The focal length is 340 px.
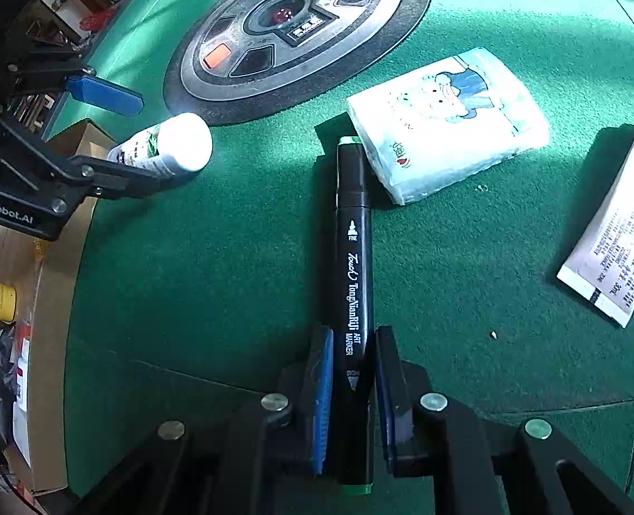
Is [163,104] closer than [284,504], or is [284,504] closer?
[284,504]

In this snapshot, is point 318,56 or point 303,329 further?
point 318,56

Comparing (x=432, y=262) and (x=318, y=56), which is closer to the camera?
(x=432, y=262)

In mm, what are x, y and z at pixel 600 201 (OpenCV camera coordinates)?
(110, -22, 99)

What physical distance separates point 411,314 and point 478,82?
96mm

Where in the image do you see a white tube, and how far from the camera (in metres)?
(629,226), 0.085 metres

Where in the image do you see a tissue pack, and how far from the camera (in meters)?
(445,122), 0.115 meters

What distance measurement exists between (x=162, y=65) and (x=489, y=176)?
0.903 ft

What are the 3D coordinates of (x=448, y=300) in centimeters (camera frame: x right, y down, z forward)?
(4.6, 1.5, 11.5)

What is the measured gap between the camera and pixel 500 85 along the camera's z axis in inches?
4.31

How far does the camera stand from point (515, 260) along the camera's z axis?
10.9cm

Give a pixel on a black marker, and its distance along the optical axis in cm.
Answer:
(353, 282), 11.8 cm

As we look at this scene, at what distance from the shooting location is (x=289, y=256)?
14.4 centimetres

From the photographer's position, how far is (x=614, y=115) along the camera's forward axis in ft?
0.335

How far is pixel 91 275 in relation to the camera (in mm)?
199

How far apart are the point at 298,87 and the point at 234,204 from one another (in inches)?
2.87

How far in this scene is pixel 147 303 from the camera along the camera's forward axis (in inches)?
6.69

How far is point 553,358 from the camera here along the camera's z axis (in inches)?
3.72

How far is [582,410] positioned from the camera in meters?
0.085

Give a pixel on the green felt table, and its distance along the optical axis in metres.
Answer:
(222, 270), 0.155 metres

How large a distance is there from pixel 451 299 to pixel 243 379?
9.0cm
